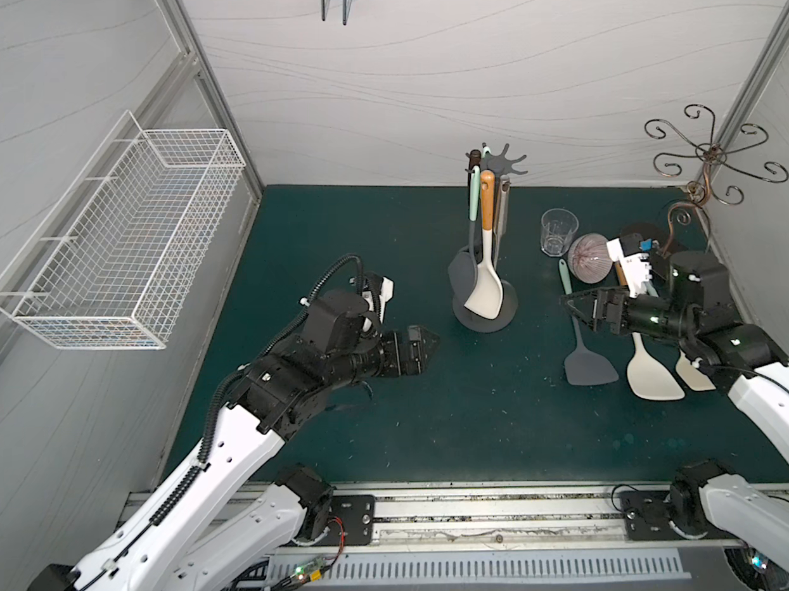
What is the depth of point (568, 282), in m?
1.039
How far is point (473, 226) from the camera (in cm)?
79.2
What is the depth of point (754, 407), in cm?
51.1
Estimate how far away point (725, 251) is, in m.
1.169
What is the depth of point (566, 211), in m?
1.074
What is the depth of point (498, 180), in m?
0.691
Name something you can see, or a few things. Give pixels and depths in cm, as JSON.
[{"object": "steel turner metal handle", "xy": [502, 190], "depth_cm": 70.6}, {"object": "grey utensil rack stand", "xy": [500, 164], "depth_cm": 71.5}, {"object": "bronze scroll hook stand", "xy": [703, 146], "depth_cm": 86.7}, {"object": "clear drinking glass", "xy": [559, 224], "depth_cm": 110.4}]
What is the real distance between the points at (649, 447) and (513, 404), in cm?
25.0
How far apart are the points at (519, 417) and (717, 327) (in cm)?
41.5
